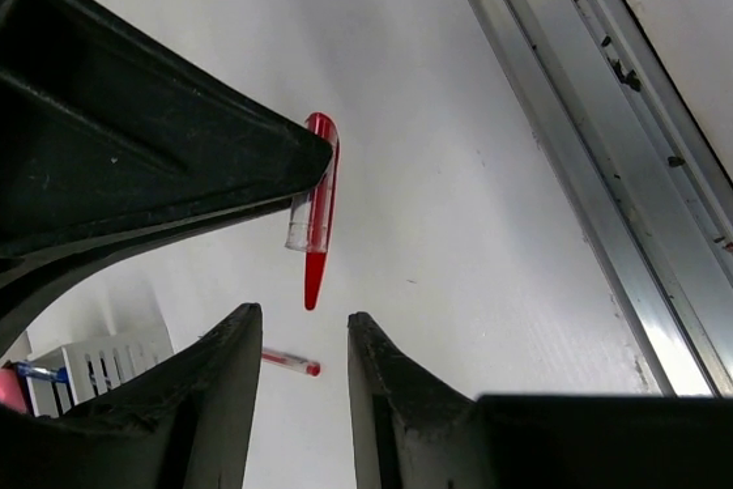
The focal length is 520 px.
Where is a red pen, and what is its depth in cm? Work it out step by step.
Pixel: (312, 211)
Edges: (291, 208), (333, 213)
Span in pixels = √((333 - 291)² + (213 - 208)²) = 42 px
True span ≈ 1.1 cm
Distance from the camera = focal length · true span / span in pixels = 520 · 1.1 / 42 = 13.6 cm
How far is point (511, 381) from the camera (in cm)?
30.7
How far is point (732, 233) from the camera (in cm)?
24.3
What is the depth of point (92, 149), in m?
0.121
